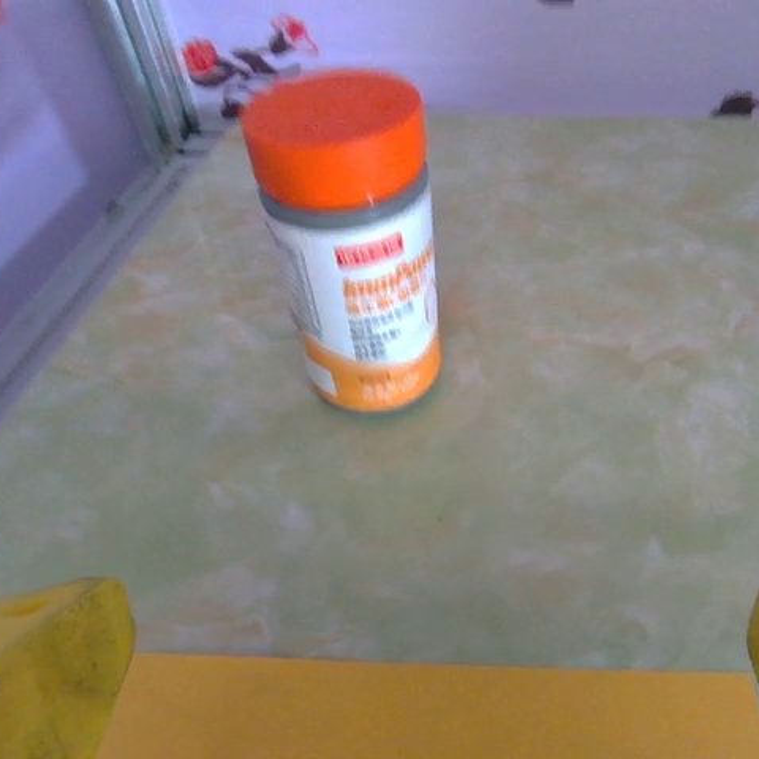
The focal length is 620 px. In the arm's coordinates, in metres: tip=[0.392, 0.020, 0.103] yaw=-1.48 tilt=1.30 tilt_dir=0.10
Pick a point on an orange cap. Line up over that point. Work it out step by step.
Orange cap: pixel (340, 151)
Spot straight below the gripper: (453, 745)
Error right in the picture ≈ -0.026 m
Error up in the picture ≈ 0.109 m
Picture right, in the arm's axes = (cos(yaw), sin(yaw)) = (cos(-1.48), sin(-1.48)) = (0.091, -0.996)
Picture up, in the arm's axes = (-sin(yaw), cos(yaw)) = (0.996, 0.091)
Move = error right × picture right + error up × picture up = -0.026 × (0.091, -0.996) + 0.109 × (0.996, 0.091) = (0.106, 0.036) m
Target = tip + move = (0.392, 0.020) + (0.106, 0.036) = (0.498, 0.056) m
Length of the move = √(0.106² + 0.036²) = 0.112 m
Lined up before moving (within 0.02 m)? 0.112 ≥ 0.02, so no
